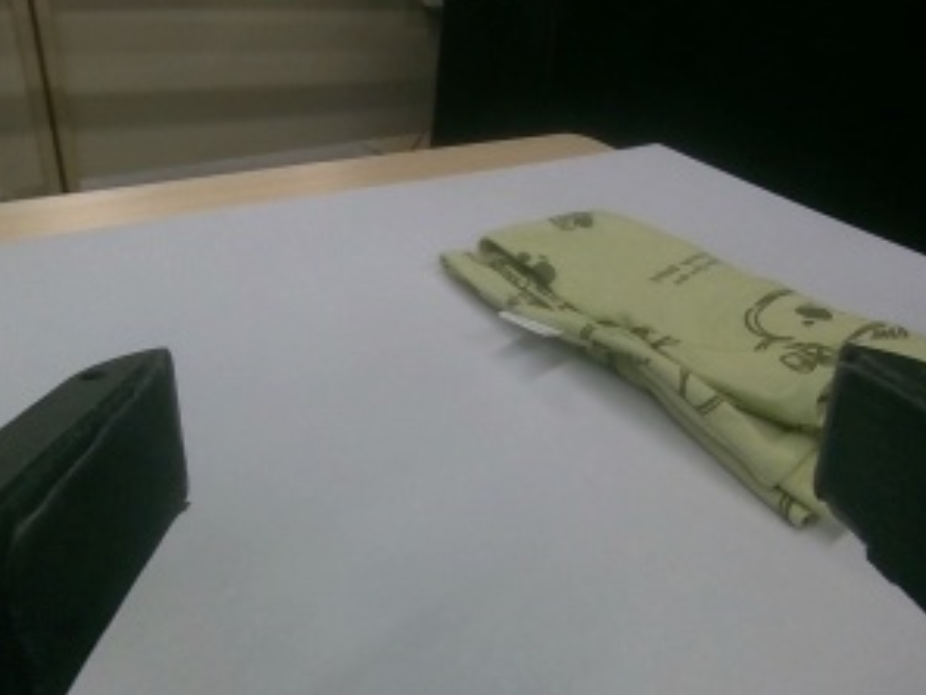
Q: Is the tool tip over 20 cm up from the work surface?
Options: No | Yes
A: No
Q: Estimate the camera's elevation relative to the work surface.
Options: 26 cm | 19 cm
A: 19 cm
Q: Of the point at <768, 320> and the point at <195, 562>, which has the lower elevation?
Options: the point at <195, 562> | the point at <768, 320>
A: the point at <195, 562>
